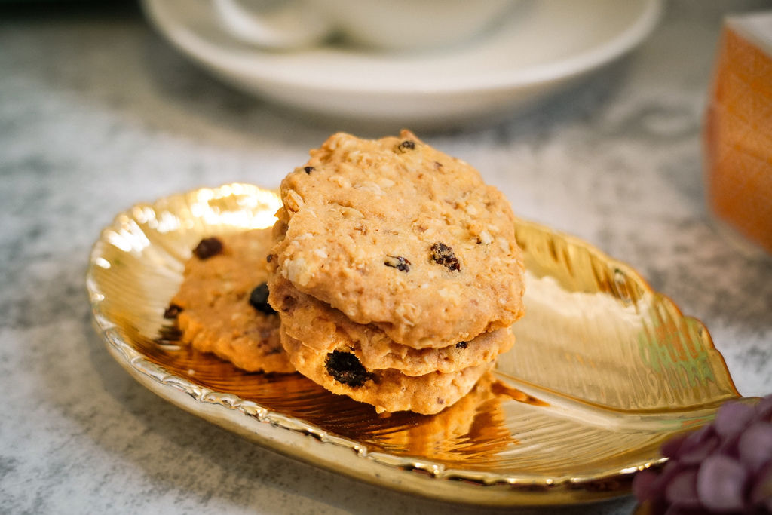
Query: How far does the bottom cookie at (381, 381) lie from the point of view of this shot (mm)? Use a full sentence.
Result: The bottom cookie at (381, 381) lies at roughly 254mm from the camera.
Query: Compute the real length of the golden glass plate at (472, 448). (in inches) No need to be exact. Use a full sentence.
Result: In the real world, the longest dimension of the golden glass plate at (472, 448) is about 6in.
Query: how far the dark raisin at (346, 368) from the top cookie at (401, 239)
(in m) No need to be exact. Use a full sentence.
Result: The segment joining the dark raisin at (346, 368) and the top cookie at (401, 239) has a length of 0.03m.
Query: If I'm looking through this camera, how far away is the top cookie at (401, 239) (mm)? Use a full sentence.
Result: The range from the camera to the top cookie at (401, 239) is 252mm.
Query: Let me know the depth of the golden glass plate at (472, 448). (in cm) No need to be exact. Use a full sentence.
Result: Looking through the camera, the golden glass plate at (472, 448) is about 25cm away.
